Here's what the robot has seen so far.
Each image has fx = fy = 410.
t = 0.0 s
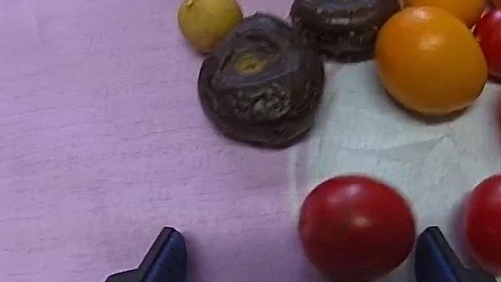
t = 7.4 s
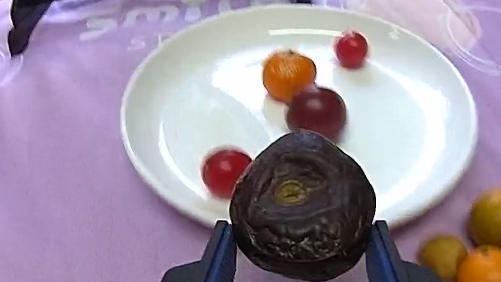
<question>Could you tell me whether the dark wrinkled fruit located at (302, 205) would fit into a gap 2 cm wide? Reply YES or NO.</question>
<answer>NO</answer>
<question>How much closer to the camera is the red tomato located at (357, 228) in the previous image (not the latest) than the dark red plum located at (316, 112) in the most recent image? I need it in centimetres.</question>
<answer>16 cm</answer>
